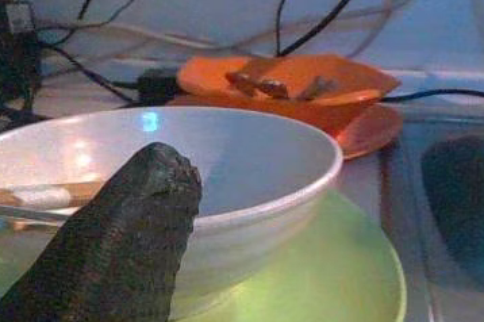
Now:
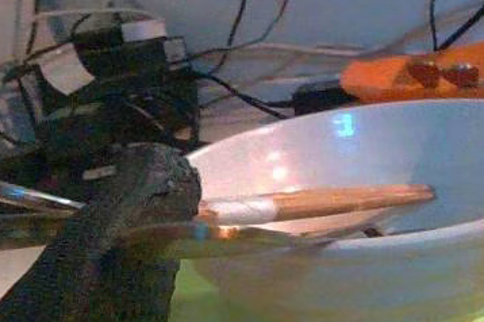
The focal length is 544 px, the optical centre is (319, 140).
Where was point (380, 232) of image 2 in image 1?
hidden
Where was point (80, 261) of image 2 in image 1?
on the gripper
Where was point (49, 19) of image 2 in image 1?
out of view
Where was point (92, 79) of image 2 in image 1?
out of view
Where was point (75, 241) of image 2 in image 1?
on the gripper
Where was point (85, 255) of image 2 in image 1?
on the gripper
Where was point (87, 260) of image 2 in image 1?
on the gripper
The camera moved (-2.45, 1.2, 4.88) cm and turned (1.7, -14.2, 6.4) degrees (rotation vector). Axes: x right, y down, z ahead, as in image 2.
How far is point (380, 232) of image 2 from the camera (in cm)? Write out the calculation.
Same point in image 1: hidden, so can't triangulate
Depth ≈ 22.9 cm
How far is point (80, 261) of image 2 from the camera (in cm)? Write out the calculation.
Same point in image 1: it moves with the camera, so can't triangulate
Depth ≈ 6.7 cm
